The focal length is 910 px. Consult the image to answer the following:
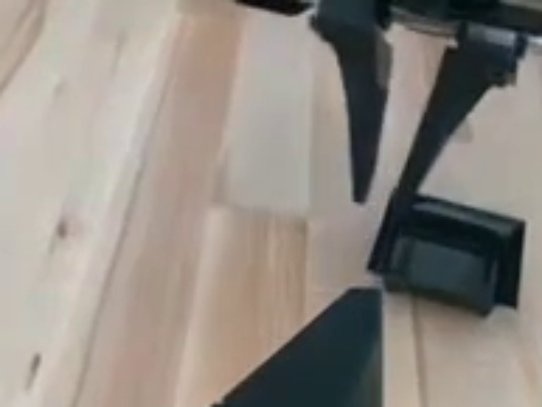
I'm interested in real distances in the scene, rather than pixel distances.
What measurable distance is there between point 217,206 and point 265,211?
0.070 feet

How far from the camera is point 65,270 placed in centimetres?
37.2

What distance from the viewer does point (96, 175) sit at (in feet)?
1.390

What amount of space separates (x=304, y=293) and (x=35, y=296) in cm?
10.3

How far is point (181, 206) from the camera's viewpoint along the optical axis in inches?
16.24

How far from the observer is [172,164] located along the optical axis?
1.438 ft

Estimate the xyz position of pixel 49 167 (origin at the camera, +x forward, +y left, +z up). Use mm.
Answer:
(427, 98, 17)

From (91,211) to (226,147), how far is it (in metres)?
0.081

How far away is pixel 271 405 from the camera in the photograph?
7.5 centimetres

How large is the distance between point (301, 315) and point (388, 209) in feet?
0.211

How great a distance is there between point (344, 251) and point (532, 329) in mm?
87

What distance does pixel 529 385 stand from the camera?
34.3 cm

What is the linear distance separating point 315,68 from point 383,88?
18.0 centimetres

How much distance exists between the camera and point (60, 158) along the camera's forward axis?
0.431 m

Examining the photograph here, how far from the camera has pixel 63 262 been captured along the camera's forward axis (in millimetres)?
376

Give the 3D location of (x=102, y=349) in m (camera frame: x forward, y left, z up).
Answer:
(0.340, 0.059, -0.052)

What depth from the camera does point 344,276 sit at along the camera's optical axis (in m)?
0.383

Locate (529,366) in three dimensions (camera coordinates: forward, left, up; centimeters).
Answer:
(35.1, -10.2, -6.4)
